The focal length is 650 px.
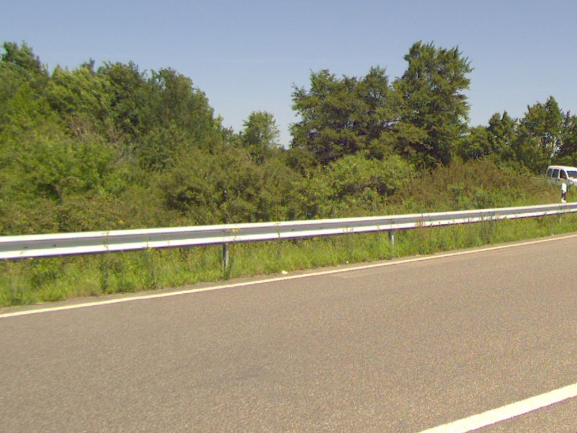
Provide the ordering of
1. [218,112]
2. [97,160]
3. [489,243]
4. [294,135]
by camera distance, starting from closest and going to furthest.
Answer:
[489,243] → [97,160] → [294,135] → [218,112]

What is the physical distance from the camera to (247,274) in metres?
10.0

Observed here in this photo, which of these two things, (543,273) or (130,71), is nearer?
(543,273)

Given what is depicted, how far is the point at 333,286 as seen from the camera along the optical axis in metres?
8.66

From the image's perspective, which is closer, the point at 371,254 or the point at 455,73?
the point at 371,254

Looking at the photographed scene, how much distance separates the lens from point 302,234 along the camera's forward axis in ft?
46.4

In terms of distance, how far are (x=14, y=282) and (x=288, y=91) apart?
38.7m

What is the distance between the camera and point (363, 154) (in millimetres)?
42619

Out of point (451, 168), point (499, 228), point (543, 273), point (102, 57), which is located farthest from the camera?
point (102, 57)

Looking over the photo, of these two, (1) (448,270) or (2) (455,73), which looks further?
(2) (455,73)

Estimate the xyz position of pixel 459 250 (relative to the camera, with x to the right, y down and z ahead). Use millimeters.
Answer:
(3305, 636, 12340)

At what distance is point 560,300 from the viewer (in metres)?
7.41

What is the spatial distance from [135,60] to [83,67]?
19.8 ft

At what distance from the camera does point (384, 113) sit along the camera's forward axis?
41.7 m

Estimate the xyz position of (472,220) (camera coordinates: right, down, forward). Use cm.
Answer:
(409, 9, 1412)

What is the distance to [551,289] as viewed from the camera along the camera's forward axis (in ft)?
26.5

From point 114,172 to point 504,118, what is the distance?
55.3m

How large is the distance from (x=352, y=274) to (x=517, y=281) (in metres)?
2.41

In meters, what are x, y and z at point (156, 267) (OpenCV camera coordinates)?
(-2.09, 0.77, 10.91)

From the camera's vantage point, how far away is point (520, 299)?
7.56 metres

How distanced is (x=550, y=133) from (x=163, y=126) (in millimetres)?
41701

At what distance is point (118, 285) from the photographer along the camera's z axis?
29.5 ft

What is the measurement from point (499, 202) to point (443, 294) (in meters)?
11.6
